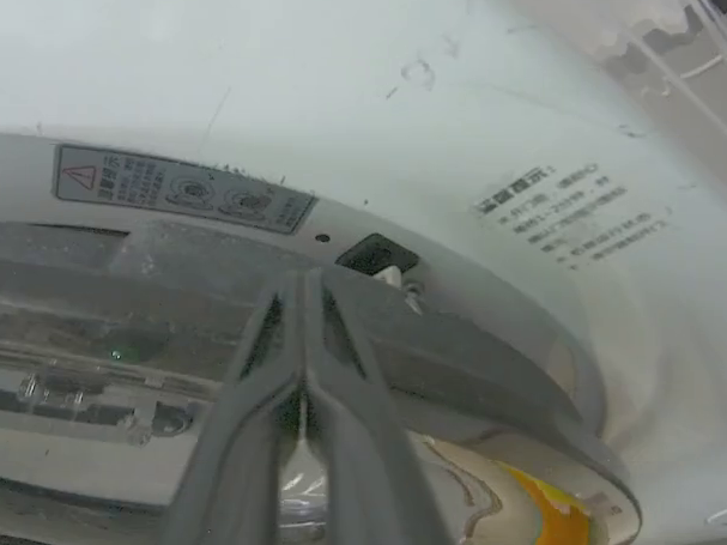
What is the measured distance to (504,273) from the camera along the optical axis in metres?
0.178

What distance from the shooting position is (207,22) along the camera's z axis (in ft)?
0.362

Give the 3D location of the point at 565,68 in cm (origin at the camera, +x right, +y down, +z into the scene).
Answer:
(4.0, -4.1, 12.1)

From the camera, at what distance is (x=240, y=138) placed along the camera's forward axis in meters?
0.135

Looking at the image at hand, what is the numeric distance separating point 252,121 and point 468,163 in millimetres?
51

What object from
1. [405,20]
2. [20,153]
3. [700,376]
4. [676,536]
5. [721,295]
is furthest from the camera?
[676,536]

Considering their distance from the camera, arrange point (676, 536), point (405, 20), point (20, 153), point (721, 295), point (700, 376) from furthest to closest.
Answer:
point (676, 536) > point (700, 376) > point (721, 295) > point (20, 153) > point (405, 20)

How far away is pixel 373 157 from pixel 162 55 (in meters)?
0.053

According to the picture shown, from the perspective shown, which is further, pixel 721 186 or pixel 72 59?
pixel 721 186

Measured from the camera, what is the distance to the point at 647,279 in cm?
18.1

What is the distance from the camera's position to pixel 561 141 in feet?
0.446

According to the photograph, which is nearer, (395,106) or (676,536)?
(395,106)

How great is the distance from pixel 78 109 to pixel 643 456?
0.304 m

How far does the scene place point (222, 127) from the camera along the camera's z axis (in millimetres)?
132

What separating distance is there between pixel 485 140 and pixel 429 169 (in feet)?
0.048

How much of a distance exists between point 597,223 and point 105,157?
0.411 ft

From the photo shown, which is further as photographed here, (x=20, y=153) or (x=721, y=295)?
(x=721, y=295)

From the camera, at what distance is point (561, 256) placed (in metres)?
0.172

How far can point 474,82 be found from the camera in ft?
0.403

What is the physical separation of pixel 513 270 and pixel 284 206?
0.070 m

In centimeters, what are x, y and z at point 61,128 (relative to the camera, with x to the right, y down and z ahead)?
(-7.2, -3.4, 13.1)

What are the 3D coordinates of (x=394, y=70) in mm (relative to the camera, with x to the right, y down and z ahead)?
(6, -41, 120)

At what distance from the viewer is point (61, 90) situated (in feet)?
0.402
